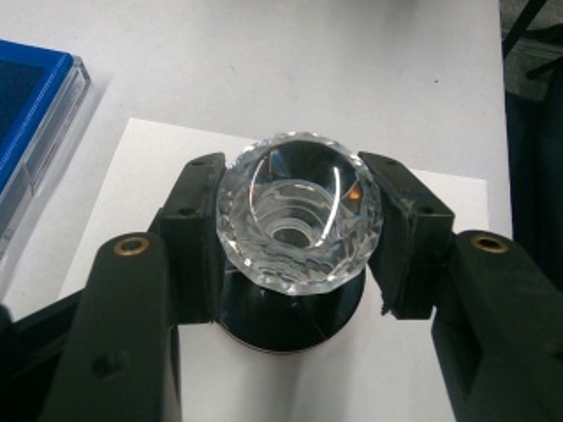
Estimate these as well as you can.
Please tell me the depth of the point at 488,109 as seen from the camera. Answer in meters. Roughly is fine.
0.17 meters
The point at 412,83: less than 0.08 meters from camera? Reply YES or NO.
NO
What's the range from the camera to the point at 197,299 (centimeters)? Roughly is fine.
8 centimeters
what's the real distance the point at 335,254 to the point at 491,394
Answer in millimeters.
44 millimeters
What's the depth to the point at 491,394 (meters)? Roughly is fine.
0.06 meters
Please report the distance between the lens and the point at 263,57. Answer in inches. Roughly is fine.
7 inches
